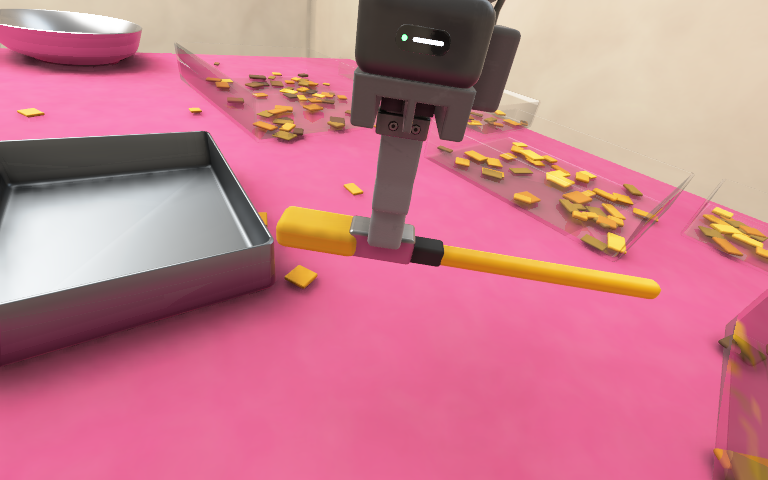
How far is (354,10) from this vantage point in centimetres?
218.8

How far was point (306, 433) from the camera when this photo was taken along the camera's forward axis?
249mm

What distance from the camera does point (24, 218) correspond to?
37.8 cm

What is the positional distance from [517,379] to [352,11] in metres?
2.51

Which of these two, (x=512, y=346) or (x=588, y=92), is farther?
(x=588, y=92)

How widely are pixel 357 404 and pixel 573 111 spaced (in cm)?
156.9

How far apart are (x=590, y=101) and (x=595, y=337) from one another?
1.34 meters

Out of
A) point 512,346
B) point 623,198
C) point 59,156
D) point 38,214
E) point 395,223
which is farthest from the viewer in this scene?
point 623,198

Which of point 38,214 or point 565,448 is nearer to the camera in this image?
point 565,448

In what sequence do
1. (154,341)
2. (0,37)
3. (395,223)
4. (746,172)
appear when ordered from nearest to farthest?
(395,223) < (154,341) < (0,37) < (746,172)

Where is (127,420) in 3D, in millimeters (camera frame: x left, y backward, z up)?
(180, -238, -127)

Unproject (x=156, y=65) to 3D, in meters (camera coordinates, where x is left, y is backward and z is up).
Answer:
(0.651, -0.967, 0.499)

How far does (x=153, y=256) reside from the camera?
362 millimetres

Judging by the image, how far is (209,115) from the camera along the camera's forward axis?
2.371ft

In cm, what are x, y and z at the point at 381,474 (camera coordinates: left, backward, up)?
(0.2, -23.5, -16.3)

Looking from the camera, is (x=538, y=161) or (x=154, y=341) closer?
(x=154, y=341)

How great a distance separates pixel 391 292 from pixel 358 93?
277 mm

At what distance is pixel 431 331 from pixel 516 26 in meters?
1.64

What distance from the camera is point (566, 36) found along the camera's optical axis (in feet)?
4.48

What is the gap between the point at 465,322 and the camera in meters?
0.36

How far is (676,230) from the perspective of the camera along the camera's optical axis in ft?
2.05

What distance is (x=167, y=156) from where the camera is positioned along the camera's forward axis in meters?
0.50

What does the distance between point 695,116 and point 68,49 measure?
1836mm
